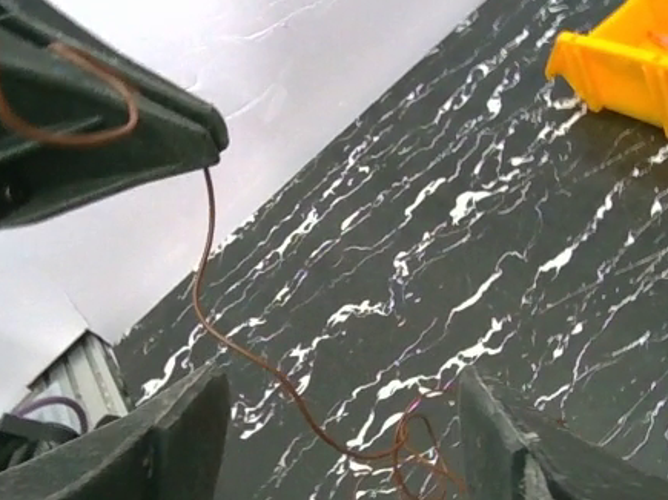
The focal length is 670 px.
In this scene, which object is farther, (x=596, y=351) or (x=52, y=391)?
(x=52, y=391)

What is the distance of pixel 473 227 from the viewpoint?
22.66 inches

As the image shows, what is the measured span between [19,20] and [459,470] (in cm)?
35.1

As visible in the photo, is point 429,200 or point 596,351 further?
point 429,200

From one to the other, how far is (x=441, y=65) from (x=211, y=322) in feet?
1.314

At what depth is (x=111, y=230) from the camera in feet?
2.541

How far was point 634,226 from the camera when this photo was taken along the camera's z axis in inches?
19.01

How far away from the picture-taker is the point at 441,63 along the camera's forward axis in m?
0.798

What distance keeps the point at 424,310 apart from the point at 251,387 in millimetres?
173

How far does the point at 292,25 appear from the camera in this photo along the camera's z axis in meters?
0.787

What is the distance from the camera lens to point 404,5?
33.08 inches

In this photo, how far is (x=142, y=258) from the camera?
2.638 ft

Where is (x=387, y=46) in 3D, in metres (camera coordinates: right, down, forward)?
(0.069, -0.253, 0.850)

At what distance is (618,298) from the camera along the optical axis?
449mm

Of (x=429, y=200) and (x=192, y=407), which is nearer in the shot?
(x=192, y=407)

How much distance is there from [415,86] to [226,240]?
0.285m

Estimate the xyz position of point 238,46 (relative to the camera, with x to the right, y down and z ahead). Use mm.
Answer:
(-104, -225, 767)

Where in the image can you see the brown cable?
(206, 263)
